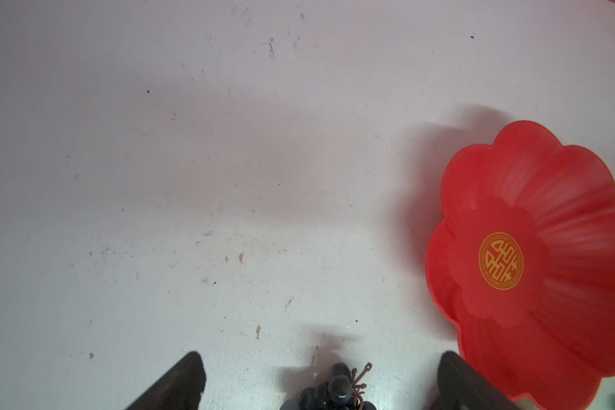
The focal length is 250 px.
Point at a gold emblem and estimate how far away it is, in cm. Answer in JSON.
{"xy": [501, 256], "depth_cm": 28.6}
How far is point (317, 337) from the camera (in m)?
0.238
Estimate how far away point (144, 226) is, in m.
0.218
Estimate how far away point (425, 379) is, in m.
0.255
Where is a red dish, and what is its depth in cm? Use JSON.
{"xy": [536, 258], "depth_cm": 29.6}
